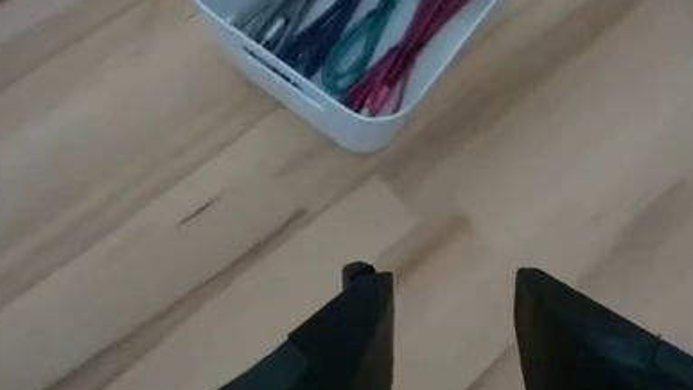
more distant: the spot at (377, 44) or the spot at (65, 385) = the spot at (377, 44)
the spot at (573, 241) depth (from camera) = 0.37 meters
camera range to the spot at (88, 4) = 0.39 meters
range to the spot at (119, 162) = 0.37 meters
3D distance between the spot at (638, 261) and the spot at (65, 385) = 0.35 meters
